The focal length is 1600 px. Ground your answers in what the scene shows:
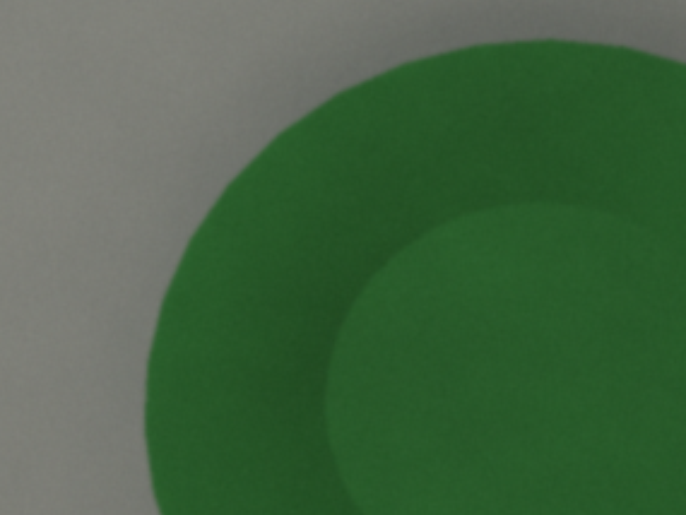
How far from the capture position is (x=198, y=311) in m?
0.29

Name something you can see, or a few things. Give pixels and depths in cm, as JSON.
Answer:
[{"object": "plate", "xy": [542, 410], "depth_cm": 29.9}]

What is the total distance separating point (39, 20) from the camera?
0.952 feet

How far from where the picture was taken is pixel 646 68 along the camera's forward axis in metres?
0.27

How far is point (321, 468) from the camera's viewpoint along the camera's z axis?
0.30m

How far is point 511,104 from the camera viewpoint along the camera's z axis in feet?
0.90
